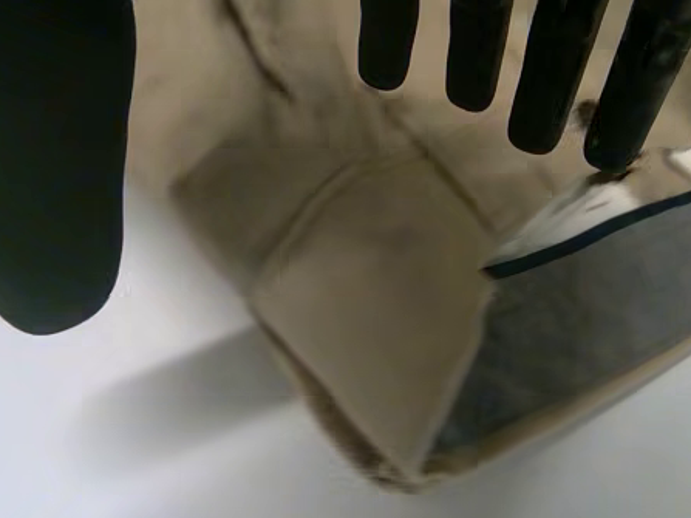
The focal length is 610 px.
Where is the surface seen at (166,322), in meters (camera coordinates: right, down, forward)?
(-0.091, 0.032, 0.314)

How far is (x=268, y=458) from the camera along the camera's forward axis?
0.28 m

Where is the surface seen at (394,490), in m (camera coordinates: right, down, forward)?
(0.023, 0.105, 0.273)

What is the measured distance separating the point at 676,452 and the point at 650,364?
43mm

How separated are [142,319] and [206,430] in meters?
0.07

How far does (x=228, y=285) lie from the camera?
0.33 meters

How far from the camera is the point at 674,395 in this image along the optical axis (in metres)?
0.29

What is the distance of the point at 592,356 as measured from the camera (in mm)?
296

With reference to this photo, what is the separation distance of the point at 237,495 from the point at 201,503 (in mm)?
16

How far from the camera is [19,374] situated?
29.9 cm

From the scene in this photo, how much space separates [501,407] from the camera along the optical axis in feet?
0.92

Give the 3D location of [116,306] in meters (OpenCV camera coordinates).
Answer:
(-0.117, 0.025, 0.318)

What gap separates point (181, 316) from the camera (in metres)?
0.32

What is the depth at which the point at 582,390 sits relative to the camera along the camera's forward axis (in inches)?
11.33

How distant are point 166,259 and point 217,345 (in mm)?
59

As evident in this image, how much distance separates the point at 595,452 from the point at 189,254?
23.0cm

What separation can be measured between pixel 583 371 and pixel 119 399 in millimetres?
224

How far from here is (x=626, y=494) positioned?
0.27m
